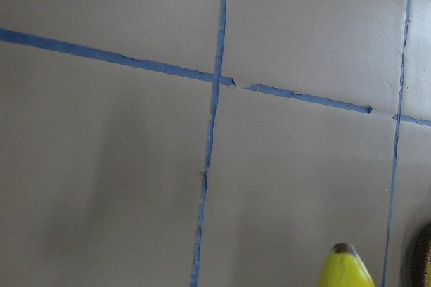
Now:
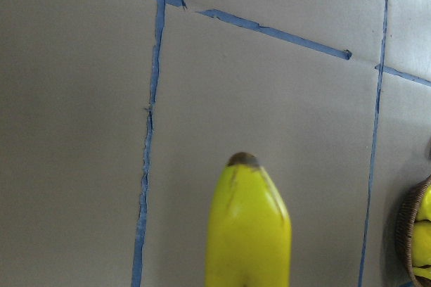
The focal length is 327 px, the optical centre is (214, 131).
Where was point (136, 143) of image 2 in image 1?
[194, 202]
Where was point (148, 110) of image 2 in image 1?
[203, 173]
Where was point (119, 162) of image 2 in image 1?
[181, 218]
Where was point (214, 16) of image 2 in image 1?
[257, 90]
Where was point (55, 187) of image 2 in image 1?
[133, 242]
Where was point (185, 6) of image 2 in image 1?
[234, 85]
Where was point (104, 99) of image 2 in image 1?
[171, 168]
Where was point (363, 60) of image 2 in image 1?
[382, 112]
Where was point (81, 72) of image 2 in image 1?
[155, 148]
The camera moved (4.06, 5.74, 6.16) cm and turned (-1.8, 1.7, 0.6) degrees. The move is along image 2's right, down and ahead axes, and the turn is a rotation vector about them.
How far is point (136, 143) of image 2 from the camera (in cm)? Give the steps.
Same point in image 1: (194, 202)
Lens distortion: small
With the camera's turn undone = (194, 202) rotated by (1.8, -1.7, -0.6) degrees = (185, 192)
Parallax in x = 185 - 136 = 49 px
Pixels from centre = 185 - 214 = -29 px
Depth = (focal length * move right - pixels from centre * move ahead) / parallax = (327 * 4.06 - (-29) * 6.16) / 49 = (1327.62 - (-178.64)) / 49 = 1506.26 / 49 = 30.7 cm
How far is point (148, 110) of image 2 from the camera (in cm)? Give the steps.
Same point in image 1: (203, 173)
Lens distortion: small
With the camera's turn undone = (203, 173) rotated by (1.8, -1.7, -0.6) degrees = (194, 163)
Parallax in y = 163 - 110 = 53 px
Pixels from centre = 163 - 131 = 32 px
Depth = (focal length * move down - pixels from centre * move ahead) / parallax = (327 * 5.74 - 32 * 6.16) / 53 = (1876.98 - 197.12) / 53 = 1679.86 / 53 = 31.7 cm
